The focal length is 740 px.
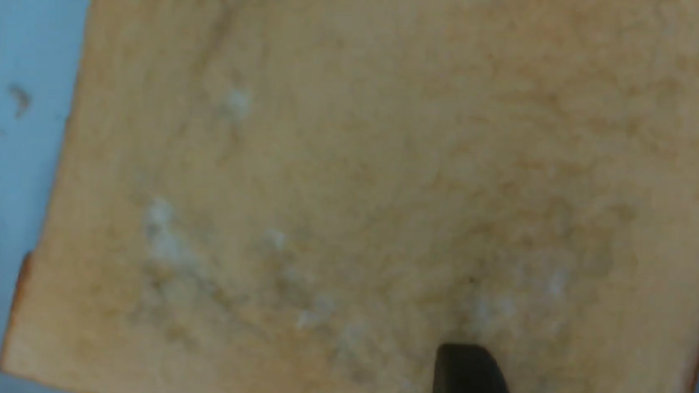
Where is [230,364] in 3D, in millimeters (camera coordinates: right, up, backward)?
(-20, -28, -123)

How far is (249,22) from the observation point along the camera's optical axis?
0.12 meters

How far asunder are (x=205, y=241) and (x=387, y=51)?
4.2cm

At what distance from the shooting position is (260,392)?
0.401ft

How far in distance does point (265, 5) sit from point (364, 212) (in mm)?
36

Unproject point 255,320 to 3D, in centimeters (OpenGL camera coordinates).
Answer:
(-1.6, -2.0, -12.2)

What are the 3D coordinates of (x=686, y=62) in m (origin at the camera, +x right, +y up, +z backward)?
(0.048, 0.019, -0.110)

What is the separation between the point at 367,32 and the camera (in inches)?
4.58

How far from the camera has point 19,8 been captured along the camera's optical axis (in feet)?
0.49

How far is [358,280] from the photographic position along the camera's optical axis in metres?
0.12

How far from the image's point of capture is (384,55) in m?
0.12

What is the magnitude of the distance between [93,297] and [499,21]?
3.14 inches

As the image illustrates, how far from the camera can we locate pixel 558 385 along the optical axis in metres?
0.11

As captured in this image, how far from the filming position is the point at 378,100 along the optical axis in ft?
0.38

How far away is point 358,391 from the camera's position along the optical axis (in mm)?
120

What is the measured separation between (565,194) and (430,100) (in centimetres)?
2.5

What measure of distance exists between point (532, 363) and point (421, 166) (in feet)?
0.11
